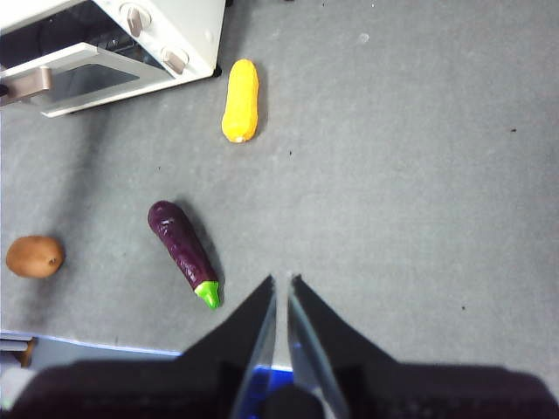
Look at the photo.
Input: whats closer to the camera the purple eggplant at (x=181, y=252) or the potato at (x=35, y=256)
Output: The purple eggplant
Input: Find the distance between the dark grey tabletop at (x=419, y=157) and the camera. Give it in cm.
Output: About 43.6 centimetres
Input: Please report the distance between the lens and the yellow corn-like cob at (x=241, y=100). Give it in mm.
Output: About 523 millimetres
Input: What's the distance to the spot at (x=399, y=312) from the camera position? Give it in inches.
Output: About 15.4 inches
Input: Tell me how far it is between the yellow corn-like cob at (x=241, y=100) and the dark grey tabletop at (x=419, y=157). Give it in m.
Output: About 0.241 metres
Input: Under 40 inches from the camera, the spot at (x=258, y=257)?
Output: Yep
